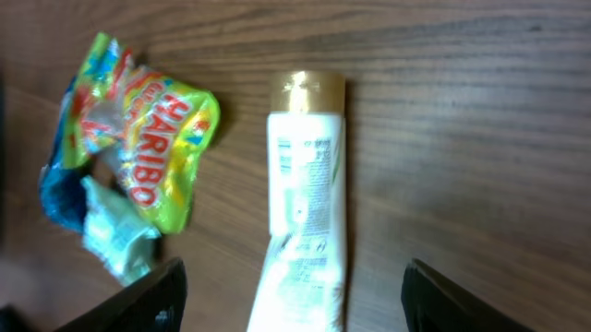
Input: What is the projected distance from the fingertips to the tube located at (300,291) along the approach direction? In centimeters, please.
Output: The tube located at (300,291): 7.4 centimeters.
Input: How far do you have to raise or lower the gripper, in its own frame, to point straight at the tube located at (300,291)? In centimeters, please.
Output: Move 8.9 centimeters down.
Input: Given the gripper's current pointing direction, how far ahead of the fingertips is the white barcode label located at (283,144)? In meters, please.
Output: About 0.096 meters, forward only.
